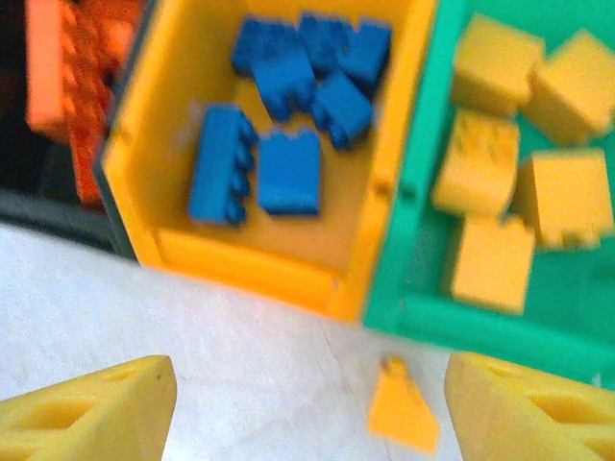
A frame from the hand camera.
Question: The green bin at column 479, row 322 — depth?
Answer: roughly 16.1 centimeters

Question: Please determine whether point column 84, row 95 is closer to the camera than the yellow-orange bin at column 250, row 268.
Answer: no

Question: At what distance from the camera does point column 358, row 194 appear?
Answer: roughly 22.0 centimeters

